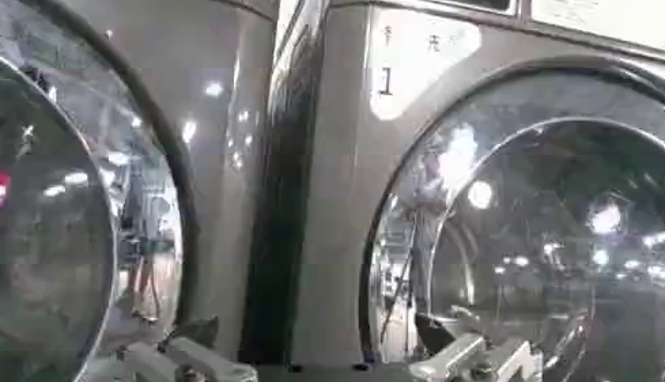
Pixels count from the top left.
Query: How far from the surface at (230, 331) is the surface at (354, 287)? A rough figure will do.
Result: ~166 millimetres
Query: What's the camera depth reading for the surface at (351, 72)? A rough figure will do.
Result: ~597 millimetres
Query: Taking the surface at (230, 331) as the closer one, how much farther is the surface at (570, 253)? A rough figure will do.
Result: ~190 millimetres
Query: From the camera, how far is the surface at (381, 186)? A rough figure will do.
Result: ~597 millimetres
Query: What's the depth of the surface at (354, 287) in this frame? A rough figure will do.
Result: ~575 millimetres
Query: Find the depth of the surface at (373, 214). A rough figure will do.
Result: ~591 millimetres
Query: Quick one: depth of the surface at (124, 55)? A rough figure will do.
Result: ~510 millimetres
